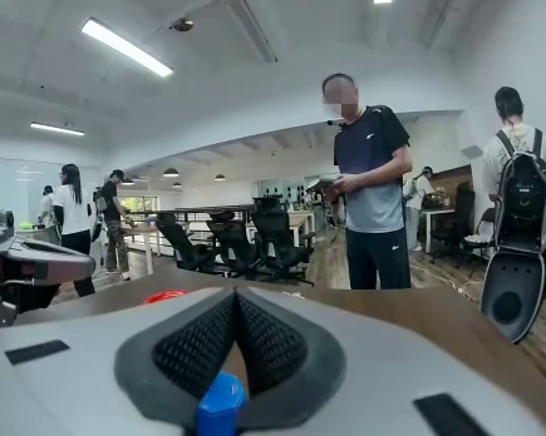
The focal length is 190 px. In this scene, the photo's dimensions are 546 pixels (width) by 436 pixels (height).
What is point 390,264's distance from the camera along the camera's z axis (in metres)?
0.955

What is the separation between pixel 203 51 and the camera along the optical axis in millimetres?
2189

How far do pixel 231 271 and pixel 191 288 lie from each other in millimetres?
1805

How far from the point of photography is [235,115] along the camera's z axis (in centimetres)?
281.5

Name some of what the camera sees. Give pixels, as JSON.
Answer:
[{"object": "blue cup", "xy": [219, 412]}]

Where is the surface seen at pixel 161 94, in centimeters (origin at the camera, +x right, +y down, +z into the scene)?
(-232.6, -263.9, 308.0)

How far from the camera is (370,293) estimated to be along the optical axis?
58.8cm

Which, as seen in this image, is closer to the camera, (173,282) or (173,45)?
(173,282)

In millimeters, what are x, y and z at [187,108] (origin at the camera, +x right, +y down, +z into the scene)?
(-1604, -2122, 3037)

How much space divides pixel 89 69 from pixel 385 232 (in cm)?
459.7

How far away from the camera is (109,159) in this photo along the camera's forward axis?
13.090 feet

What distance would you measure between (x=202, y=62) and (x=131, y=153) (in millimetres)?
2889

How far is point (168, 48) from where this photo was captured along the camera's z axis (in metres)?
1.928

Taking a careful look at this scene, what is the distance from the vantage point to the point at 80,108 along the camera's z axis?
8.483ft

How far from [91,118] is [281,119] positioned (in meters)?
4.972

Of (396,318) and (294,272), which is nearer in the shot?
(396,318)

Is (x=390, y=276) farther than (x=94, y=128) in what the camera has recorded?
No

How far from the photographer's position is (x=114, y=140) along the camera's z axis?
383.2cm
